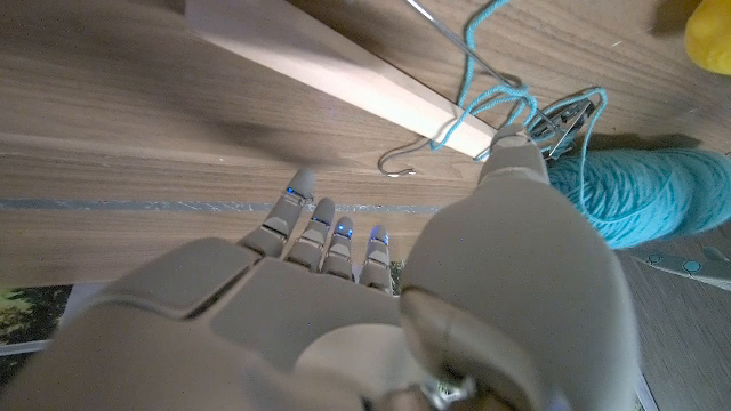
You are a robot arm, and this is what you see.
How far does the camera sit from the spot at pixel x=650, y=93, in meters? ~0.229 meters
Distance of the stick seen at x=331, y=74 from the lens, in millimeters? ~147 millimeters
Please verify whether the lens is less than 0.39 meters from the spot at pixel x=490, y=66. yes
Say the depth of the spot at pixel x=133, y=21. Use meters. ~0.120 meters
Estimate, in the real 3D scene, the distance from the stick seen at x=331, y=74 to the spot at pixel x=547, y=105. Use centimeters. ~19.0 centimeters
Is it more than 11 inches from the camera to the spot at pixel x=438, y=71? no
